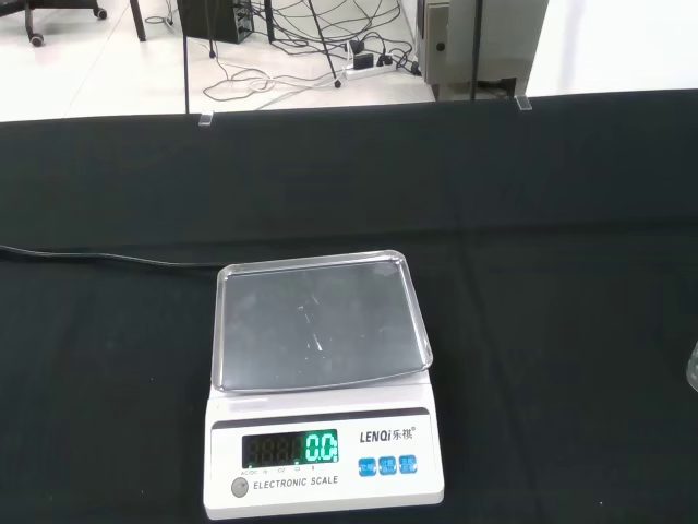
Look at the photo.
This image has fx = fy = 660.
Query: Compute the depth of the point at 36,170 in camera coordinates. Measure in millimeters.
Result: 926
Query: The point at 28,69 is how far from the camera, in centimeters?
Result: 293.8
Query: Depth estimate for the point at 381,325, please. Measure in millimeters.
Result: 595
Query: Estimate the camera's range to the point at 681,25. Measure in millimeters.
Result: 1670
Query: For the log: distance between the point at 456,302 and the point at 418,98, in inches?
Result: 83.9
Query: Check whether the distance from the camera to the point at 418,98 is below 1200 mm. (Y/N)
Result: N
